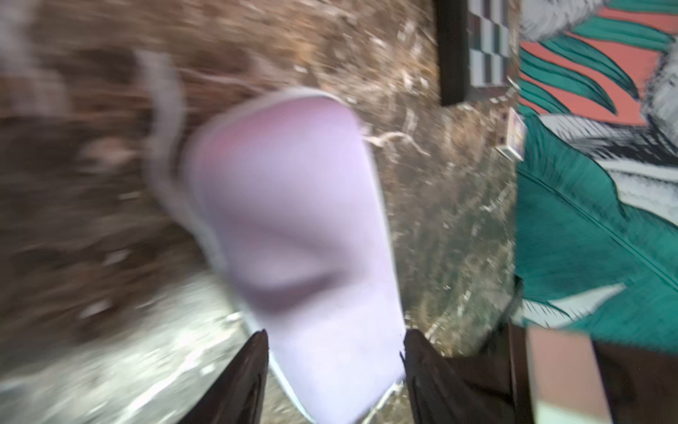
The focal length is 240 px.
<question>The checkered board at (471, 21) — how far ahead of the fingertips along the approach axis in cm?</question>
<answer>23.5 centimeters</answer>
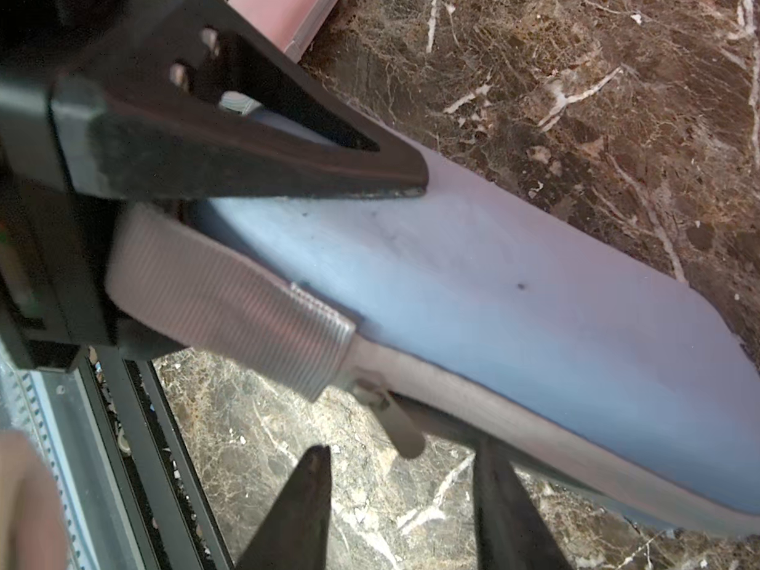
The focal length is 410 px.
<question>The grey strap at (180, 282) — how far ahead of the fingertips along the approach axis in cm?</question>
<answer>1.2 centimeters</answer>
